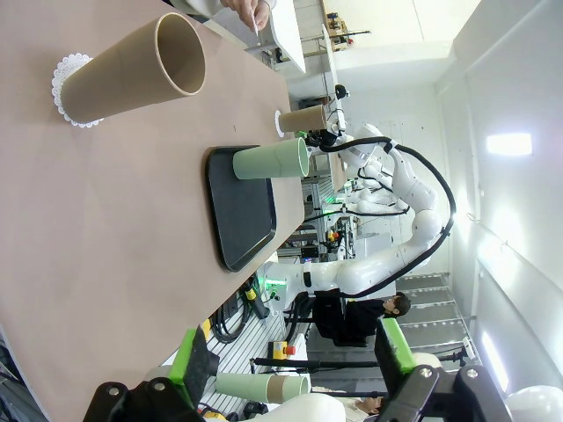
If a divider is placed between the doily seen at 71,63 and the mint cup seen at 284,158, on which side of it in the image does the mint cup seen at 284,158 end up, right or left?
right
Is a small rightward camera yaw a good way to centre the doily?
no
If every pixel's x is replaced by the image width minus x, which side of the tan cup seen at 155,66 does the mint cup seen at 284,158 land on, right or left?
left
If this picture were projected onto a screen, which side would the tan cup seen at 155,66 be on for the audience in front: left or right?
left
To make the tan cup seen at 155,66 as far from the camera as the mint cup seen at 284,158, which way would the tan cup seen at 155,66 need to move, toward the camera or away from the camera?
away from the camera
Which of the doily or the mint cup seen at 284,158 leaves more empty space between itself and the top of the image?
the mint cup
